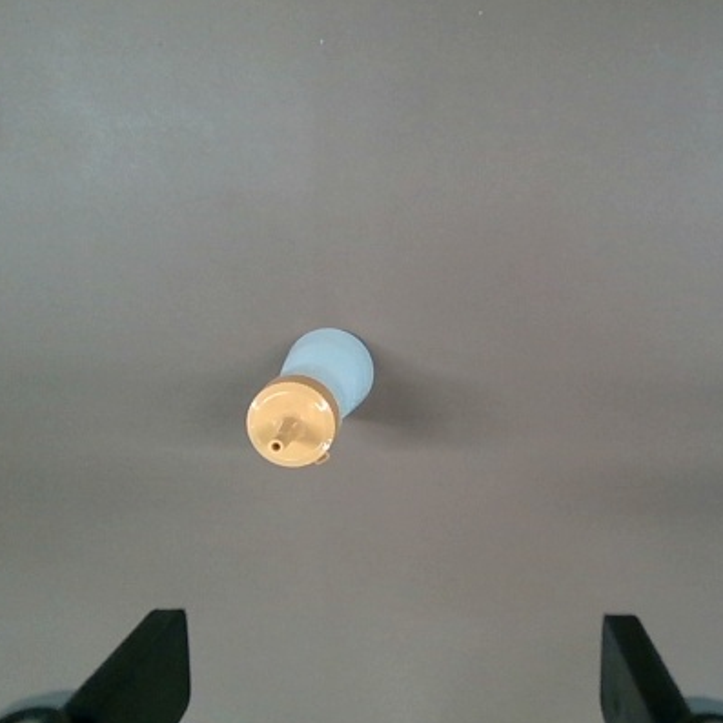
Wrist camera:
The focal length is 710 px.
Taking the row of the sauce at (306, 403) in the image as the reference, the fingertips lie below it.
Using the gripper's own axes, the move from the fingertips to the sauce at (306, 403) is 6.9 centimeters to the left, 1.3 centimeters up and 25.2 centimeters forward.
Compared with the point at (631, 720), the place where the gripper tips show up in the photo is higher.
